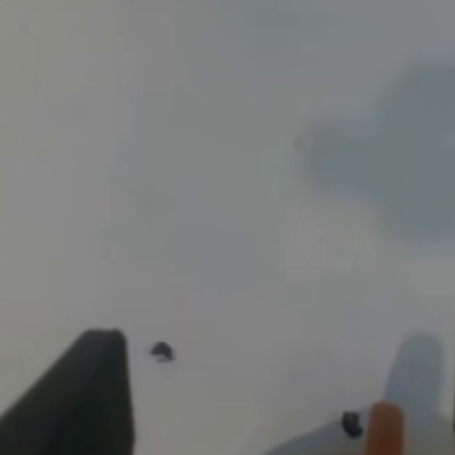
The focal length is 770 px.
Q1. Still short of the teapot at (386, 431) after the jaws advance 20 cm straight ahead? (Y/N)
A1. N

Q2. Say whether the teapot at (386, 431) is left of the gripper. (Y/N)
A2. N

